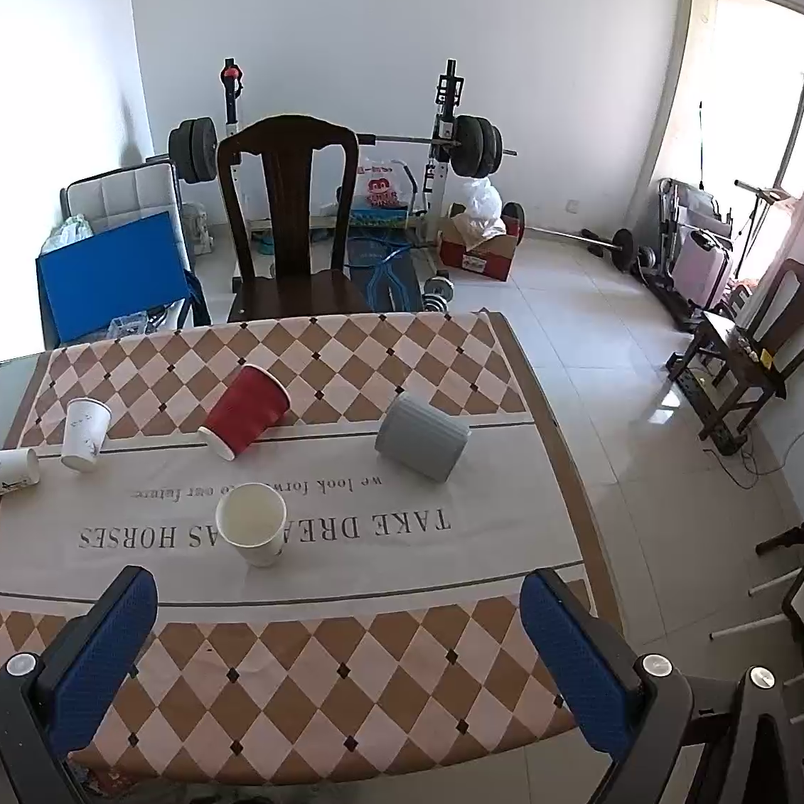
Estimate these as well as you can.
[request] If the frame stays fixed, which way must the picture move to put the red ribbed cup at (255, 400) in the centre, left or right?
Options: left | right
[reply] right
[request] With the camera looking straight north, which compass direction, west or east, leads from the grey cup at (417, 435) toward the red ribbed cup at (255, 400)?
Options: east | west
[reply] west
